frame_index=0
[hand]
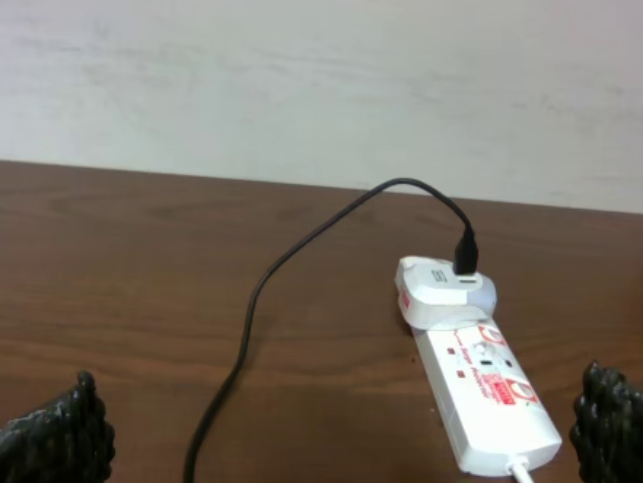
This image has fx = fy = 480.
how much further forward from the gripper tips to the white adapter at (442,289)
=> 23 centimetres
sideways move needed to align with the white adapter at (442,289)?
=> right: 8 centimetres
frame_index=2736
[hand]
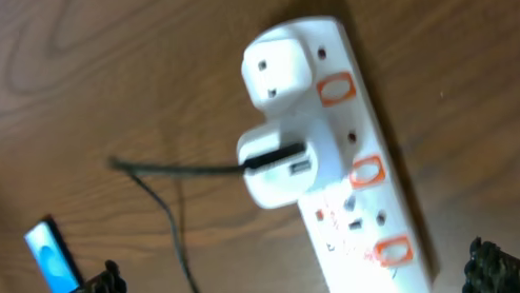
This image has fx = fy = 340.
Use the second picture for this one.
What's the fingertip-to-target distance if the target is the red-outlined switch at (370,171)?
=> 13 centimetres
